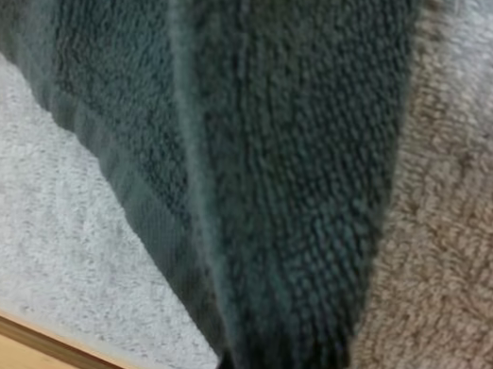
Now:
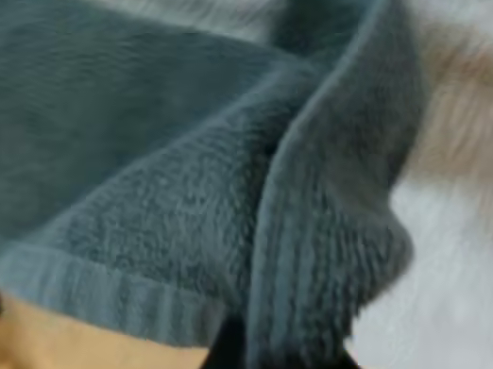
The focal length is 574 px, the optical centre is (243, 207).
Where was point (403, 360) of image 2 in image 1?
[81, 280]
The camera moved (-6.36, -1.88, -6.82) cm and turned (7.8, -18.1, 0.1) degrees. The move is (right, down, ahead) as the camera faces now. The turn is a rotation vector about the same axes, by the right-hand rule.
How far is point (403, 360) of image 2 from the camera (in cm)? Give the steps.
Match in image 1: (81, 280)
Lens distortion: small
Corrected for the turn = (81, 280) rotated by (-7.8, 18.1, -0.1) degrees = (265, 358)
Shift in x = 265 - 403 = -138 px
Pixels from centre = 265 - 243 = 22 px
Depth = (focal length * move right - pixels from centre * move ahead) / shift = (574 * (-6.36) - 22 * (-6.82)) / (-138) = (-3650.64 - (-150.04)) / (-138) = -3500.6 / (-138) = 25.4 cm
